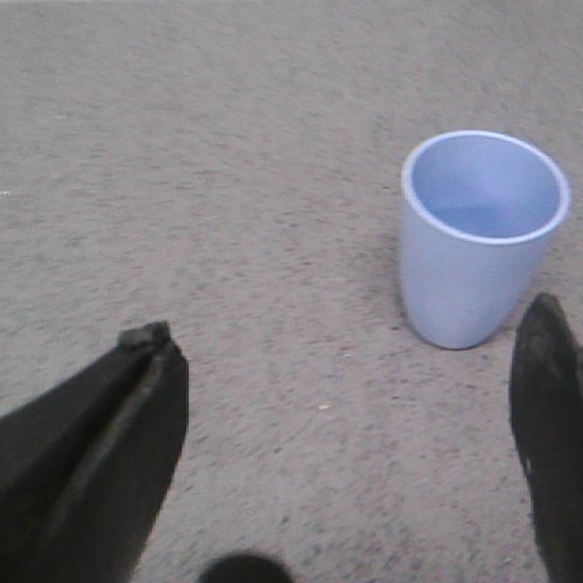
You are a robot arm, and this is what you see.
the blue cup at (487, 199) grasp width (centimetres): 7.1
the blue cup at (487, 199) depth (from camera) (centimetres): 36.9
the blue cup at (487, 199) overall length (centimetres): 11.5
